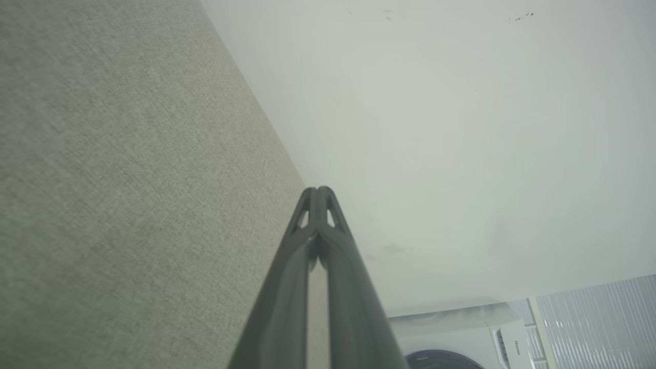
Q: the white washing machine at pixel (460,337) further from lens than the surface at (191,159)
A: Yep.
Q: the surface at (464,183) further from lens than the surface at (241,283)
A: Yep.
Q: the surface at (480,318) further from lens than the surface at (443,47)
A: Yep.
